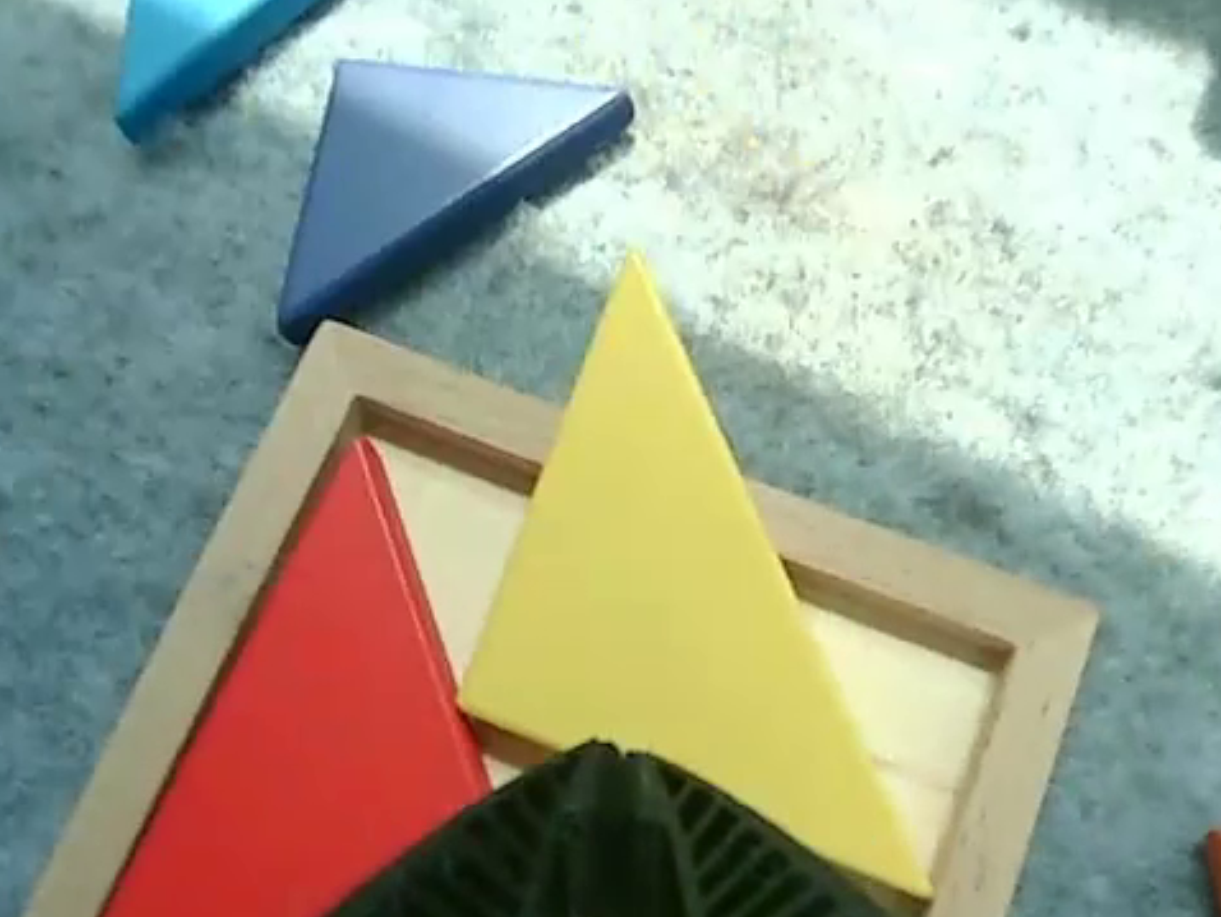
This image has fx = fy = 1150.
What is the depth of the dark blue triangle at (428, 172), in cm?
18.8
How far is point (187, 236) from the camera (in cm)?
18.9
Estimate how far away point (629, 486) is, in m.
0.16
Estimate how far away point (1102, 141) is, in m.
0.19
